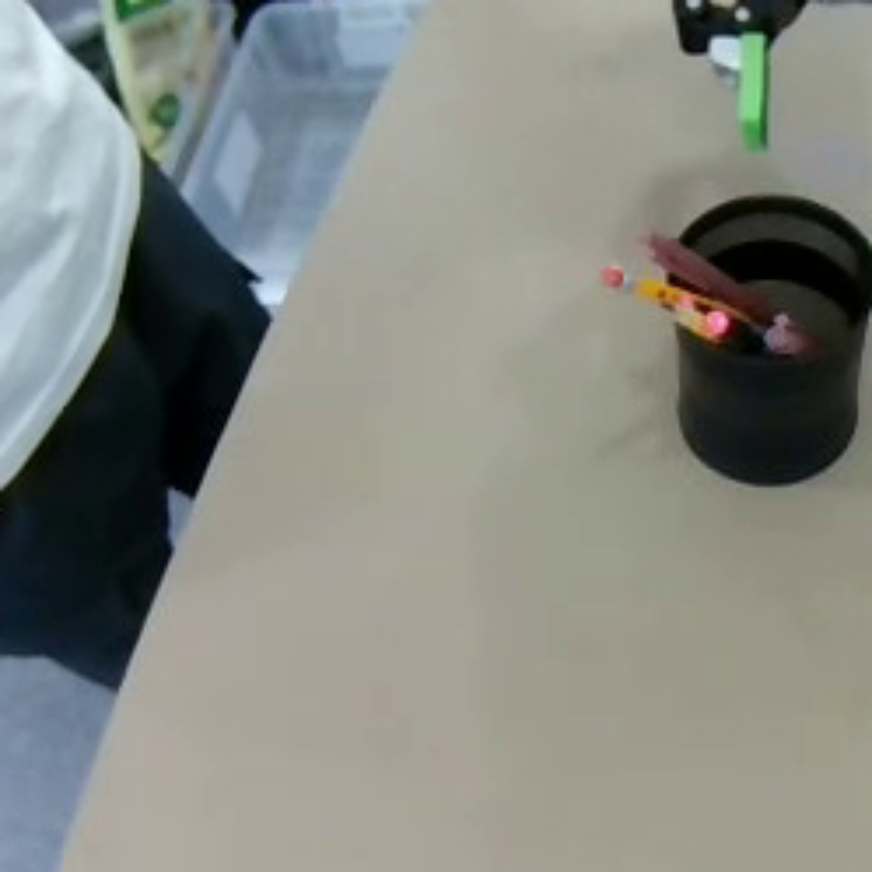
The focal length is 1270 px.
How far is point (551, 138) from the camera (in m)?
0.65
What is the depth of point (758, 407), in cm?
50.2
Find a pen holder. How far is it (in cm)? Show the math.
Location: (768, 421)
Edges: (771, 485), (781, 198)
Size in the image = √((781 − 771)² + (485 − 198)²) = 287 px
True size ≈ 12.3 cm
Depth = focal length × true size / size in the image = 1270 × 12.3 / 287 = 54.4 cm
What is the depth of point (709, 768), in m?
0.51
